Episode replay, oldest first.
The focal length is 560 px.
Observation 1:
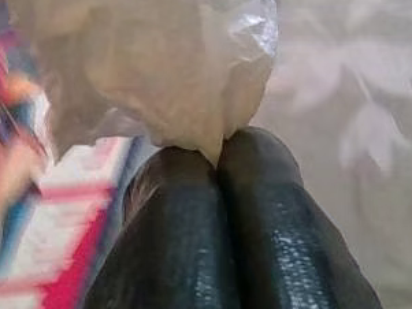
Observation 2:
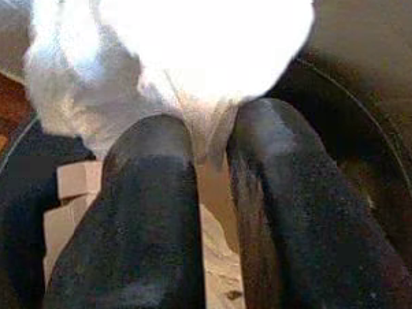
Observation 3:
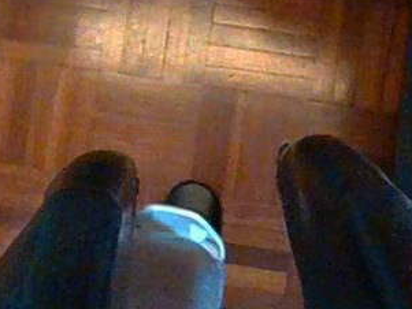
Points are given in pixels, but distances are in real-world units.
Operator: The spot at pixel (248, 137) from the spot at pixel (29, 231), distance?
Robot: Approximately 580 mm.
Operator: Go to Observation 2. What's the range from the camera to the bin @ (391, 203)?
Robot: Estimated at 383 mm.
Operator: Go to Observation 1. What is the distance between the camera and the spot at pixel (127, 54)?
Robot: I'd estimate 91 mm.
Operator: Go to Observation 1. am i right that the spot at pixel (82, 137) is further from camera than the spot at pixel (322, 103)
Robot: No.
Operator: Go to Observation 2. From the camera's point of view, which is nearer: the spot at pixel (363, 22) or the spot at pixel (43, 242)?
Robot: The spot at pixel (363, 22).
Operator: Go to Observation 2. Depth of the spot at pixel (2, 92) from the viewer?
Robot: Approximately 780 mm.
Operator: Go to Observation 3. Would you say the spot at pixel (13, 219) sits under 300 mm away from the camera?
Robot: No.
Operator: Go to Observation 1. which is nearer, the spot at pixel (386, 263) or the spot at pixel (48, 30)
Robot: Going with the spot at pixel (48, 30).
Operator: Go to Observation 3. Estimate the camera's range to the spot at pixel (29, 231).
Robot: 70 mm or so.
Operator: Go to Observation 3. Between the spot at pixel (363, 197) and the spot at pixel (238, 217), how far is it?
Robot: It's about 582 mm.
